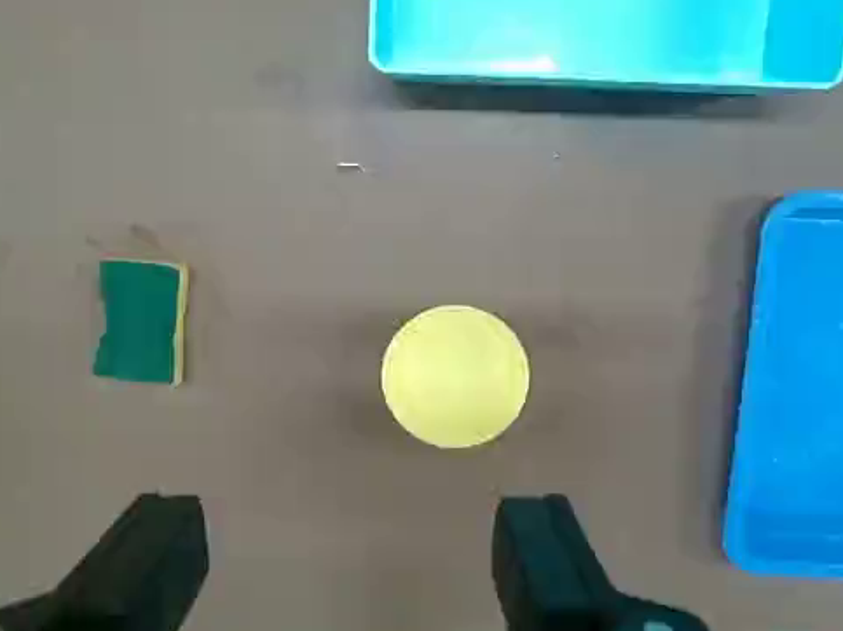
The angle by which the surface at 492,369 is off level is 5 deg.
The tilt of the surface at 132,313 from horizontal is 2 deg.
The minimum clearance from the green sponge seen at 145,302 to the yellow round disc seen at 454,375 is 17.6 centimetres.
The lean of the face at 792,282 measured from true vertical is 89 deg.
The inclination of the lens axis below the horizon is 79 deg.
